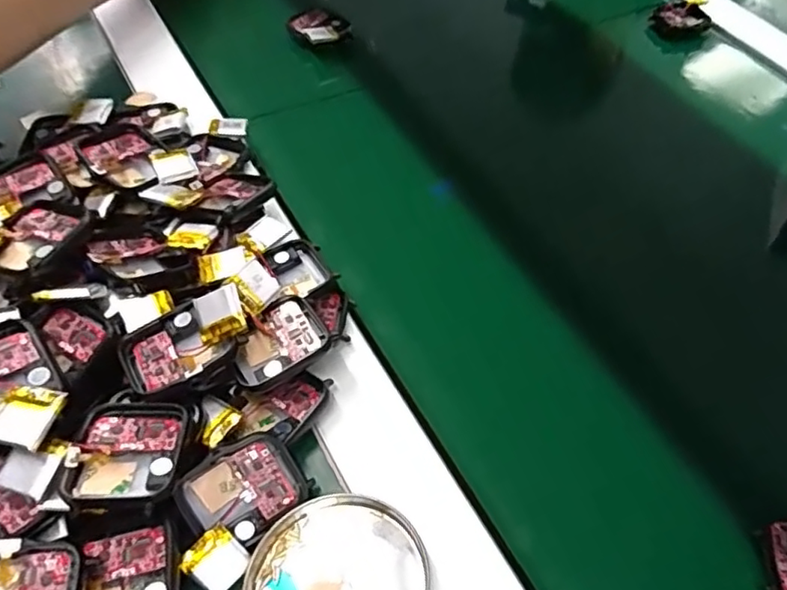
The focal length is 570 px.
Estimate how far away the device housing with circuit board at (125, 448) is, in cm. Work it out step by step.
Endpoints: (77, 443), (185, 443)
True size ≈ 4.0 cm
Apparent size = 185 - 77 = 108 px
Depth = focal length × true size / apparent size = 570 × 4.0 / 108 = 21.1 cm
